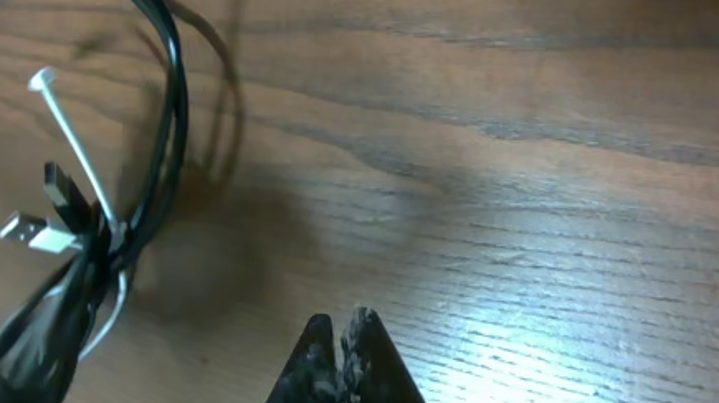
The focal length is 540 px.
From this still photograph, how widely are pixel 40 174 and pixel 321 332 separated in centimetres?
24.0

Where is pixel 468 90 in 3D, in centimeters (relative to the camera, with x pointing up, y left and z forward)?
(3.4, -3.3, 16.3)

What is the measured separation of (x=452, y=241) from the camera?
178 millimetres

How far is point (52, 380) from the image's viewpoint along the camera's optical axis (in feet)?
0.593

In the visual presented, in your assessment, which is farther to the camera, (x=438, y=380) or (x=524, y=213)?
(x=438, y=380)

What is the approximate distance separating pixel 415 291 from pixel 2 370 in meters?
0.142

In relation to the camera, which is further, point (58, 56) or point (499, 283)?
point (58, 56)

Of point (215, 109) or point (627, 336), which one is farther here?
point (215, 109)

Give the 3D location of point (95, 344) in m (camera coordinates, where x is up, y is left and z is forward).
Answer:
(-0.075, 0.139, 0.278)

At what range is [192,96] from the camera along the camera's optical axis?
21.1cm

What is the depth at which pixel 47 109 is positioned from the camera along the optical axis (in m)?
0.253

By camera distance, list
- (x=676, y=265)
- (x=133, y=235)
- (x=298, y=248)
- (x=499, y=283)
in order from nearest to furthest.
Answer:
(x=676, y=265)
(x=499, y=283)
(x=298, y=248)
(x=133, y=235)

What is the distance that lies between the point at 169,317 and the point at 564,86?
19.4 centimetres

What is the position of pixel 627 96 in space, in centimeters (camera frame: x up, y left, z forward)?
(2.8, -7.1, 14.6)

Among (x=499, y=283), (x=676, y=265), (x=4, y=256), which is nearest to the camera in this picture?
(x=676, y=265)

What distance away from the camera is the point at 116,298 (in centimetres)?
26.1

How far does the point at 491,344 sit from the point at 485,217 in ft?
0.141

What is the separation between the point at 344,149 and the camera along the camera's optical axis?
7.35 inches

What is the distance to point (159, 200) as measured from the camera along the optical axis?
0.755 feet

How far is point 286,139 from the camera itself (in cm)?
19.6

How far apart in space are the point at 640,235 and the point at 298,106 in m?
0.115

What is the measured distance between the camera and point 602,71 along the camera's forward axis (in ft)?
0.481

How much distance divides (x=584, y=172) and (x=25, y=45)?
254 mm
